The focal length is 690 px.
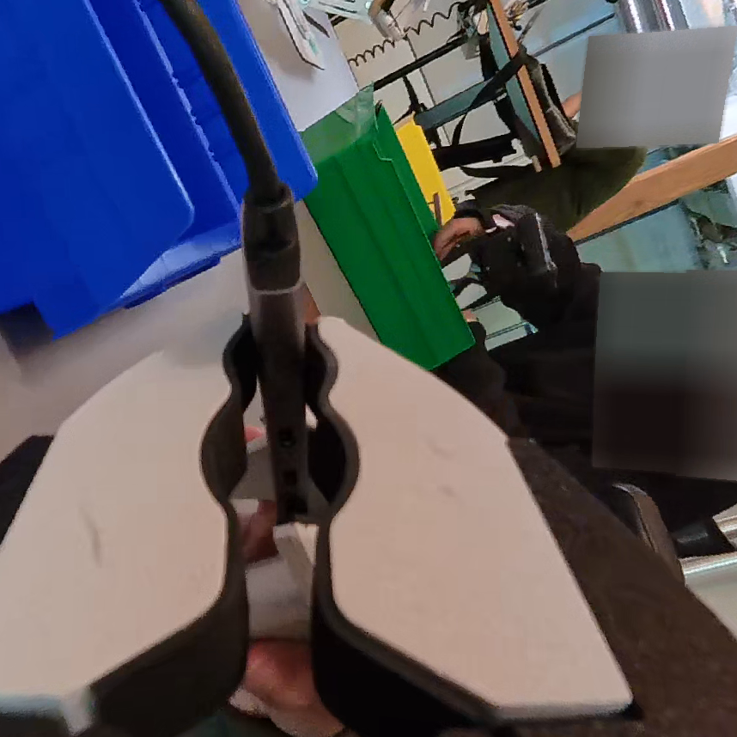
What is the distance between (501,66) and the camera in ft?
9.330

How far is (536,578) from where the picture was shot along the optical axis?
3.03 inches

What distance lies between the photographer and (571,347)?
1.152 m

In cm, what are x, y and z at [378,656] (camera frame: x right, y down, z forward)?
(0.0, 2.8, 6.8)

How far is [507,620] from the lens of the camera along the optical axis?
0.072m

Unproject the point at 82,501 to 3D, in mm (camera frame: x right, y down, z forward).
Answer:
(-35, 16, 80)

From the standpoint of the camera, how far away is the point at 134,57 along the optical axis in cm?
39.4

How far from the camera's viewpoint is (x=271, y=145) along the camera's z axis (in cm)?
40.7

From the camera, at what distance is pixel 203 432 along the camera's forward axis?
0.303 feet

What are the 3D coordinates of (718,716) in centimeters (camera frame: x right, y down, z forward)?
(3.0, 3.1, 6.6)

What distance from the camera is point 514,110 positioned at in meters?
2.930

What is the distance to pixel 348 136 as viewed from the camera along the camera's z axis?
0.736 meters
